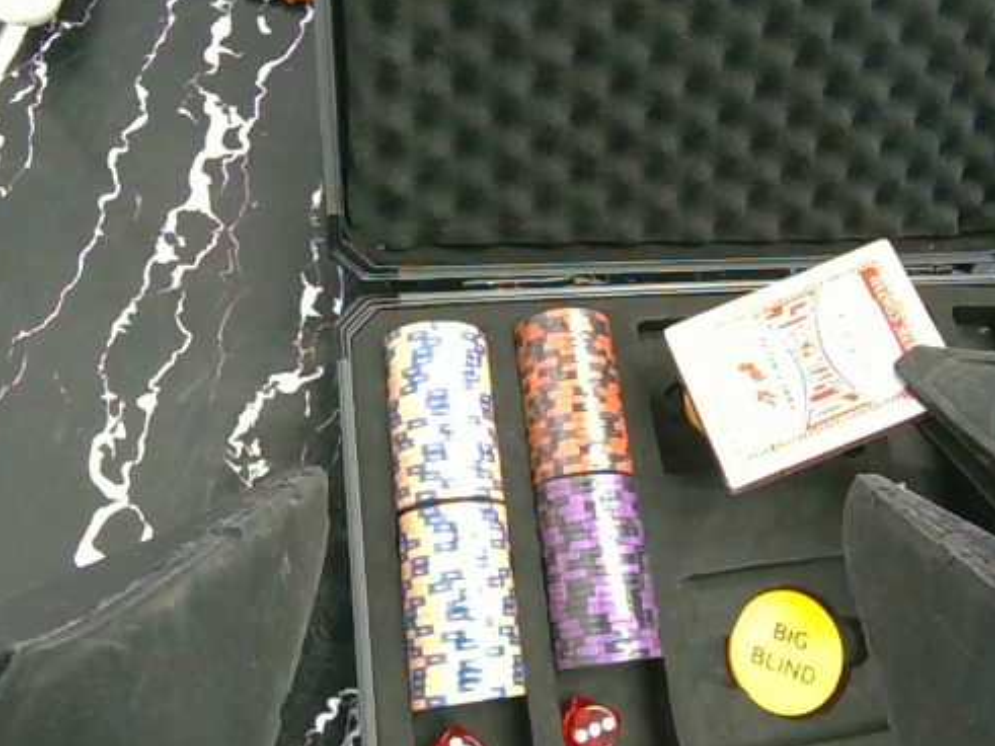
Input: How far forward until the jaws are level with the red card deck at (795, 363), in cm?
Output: 13.1 cm.
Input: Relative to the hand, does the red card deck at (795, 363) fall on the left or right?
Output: Right.
